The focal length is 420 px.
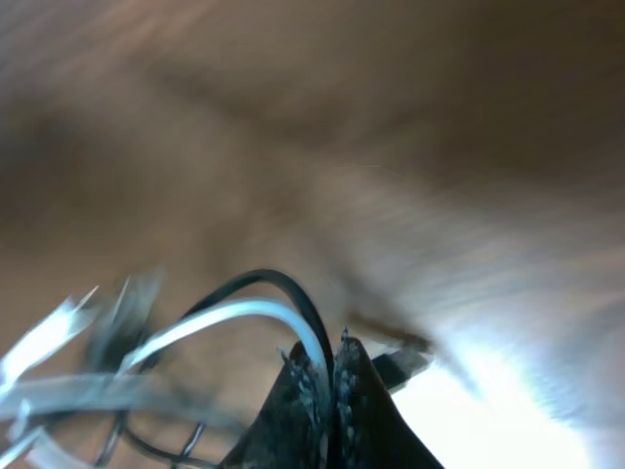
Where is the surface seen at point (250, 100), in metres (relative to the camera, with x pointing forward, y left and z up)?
(0.195, 0.028, 0.062)

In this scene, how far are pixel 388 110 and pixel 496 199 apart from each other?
0.181 feet

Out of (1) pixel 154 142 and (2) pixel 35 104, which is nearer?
(1) pixel 154 142

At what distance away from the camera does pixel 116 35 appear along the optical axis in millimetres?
223

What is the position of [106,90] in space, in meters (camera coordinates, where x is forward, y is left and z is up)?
(0.230, 0.112, 0.078)

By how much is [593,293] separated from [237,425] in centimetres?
17.4

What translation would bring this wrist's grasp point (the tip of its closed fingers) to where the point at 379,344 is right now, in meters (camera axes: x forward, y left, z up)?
(0.088, -0.028, -0.013)

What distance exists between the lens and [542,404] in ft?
0.523

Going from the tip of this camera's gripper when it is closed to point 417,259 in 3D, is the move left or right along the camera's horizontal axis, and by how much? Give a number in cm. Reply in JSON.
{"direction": "right", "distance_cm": 4.2}

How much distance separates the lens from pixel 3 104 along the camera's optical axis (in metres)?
0.266

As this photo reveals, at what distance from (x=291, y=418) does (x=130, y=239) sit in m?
0.194

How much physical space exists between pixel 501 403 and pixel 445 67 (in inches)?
5.22

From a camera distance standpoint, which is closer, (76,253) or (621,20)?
(621,20)

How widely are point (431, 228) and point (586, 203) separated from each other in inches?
2.13

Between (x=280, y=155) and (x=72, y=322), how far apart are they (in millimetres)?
177

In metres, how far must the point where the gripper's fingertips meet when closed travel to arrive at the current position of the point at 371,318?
0.092

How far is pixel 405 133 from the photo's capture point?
16.8cm

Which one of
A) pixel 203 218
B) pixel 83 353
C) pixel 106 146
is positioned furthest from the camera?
pixel 83 353

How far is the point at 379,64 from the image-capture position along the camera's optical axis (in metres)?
0.169

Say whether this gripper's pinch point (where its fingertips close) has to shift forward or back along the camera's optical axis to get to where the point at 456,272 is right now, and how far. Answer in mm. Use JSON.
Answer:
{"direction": "forward", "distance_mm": 72}

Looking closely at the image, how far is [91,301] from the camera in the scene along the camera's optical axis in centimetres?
25.4

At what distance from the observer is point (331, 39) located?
0.176m

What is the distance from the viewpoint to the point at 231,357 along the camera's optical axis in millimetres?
216

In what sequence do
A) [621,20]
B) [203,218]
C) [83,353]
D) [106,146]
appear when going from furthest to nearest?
[83,353], [106,146], [203,218], [621,20]

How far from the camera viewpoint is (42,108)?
25.2 cm

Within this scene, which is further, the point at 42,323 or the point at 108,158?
the point at 42,323

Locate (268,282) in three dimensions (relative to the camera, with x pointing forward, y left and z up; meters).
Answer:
(0.202, 0.021, -0.023)
